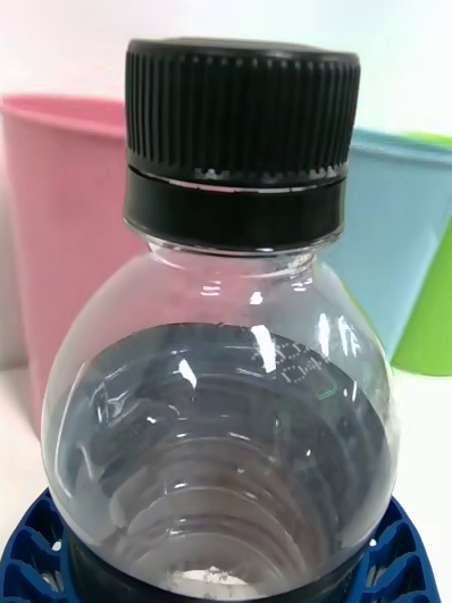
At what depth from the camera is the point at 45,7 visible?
11.68 inches

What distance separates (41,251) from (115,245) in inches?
1.75

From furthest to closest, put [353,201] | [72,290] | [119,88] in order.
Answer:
1. [119,88]
2. [353,201]
3. [72,290]

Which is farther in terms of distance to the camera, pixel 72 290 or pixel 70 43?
pixel 70 43

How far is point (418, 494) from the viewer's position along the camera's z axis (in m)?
0.322

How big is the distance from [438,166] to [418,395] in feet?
0.794

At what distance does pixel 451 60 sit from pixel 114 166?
44.8 centimetres

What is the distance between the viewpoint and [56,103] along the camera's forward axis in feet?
0.956

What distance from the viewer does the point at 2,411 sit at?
1.117 feet

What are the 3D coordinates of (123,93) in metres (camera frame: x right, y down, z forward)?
(-0.077, -0.155, 0.340)

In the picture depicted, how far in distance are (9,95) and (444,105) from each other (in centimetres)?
44.6

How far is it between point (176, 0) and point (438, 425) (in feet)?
1.337

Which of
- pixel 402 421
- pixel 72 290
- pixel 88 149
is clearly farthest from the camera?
pixel 402 421

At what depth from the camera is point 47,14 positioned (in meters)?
0.298

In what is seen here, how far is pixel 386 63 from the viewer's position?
1.452ft

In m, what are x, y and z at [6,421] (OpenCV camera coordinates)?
(-0.167, 0.092, 0.331)

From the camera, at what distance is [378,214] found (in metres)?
0.294

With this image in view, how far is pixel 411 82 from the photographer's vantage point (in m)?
0.467

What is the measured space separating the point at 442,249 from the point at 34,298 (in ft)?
1.141

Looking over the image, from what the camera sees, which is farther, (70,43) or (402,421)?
(402,421)

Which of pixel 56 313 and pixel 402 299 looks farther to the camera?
pixel 402 299

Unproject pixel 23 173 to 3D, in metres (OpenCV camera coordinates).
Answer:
(-0.097, -0.061, 0.215)

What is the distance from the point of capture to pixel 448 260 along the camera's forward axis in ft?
1.355
